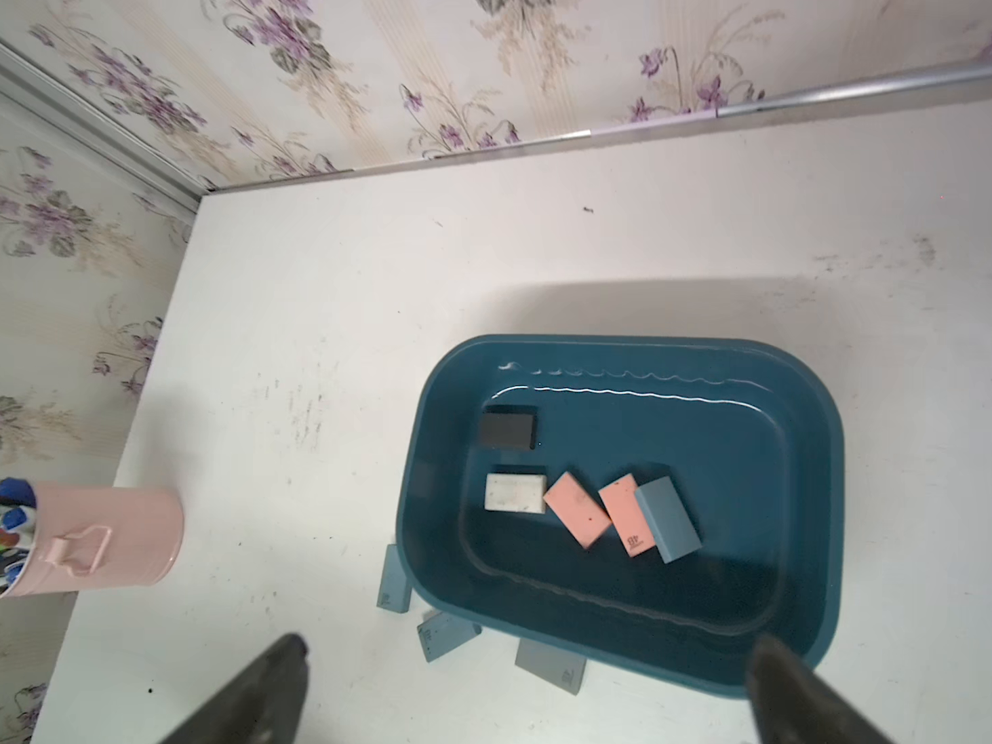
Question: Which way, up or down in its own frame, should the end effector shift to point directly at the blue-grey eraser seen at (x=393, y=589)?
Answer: Down.

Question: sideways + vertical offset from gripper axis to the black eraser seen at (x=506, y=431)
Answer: Left 1.0 centimetres, down 8.3 centimetres.

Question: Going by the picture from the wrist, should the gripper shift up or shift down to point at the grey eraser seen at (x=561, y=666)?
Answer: Down.

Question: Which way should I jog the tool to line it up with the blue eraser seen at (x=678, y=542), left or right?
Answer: Right.

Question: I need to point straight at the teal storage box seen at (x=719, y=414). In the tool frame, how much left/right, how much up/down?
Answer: Right 12.8 centimetres, down 5.0 centimetres.

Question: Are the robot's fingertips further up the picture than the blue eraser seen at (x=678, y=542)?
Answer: No.

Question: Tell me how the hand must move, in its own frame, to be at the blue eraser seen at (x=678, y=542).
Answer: Right 9.5 centimetres, down 10.6 centimetres, forward 15.0 centimetres.

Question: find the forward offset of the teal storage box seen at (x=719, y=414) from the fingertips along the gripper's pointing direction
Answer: 19.9 centimetres.

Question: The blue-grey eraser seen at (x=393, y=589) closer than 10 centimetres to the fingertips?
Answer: No.

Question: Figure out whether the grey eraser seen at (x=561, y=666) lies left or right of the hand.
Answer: Right.

